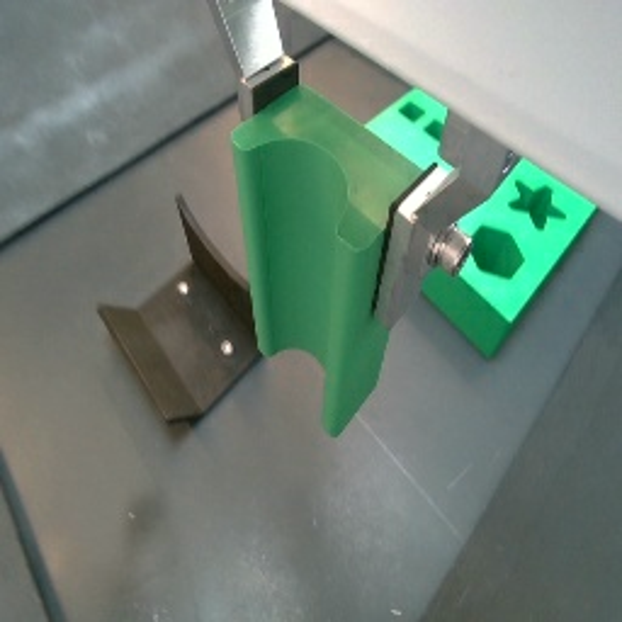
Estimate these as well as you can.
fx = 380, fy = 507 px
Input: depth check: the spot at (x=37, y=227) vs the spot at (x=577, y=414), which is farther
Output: spot at (x=37, y=227)
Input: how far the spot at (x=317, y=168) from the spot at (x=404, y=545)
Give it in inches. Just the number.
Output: 10
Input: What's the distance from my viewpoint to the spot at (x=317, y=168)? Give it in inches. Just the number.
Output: 5
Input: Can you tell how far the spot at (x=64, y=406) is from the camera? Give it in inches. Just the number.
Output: 14
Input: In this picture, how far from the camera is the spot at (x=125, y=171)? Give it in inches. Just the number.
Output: 19
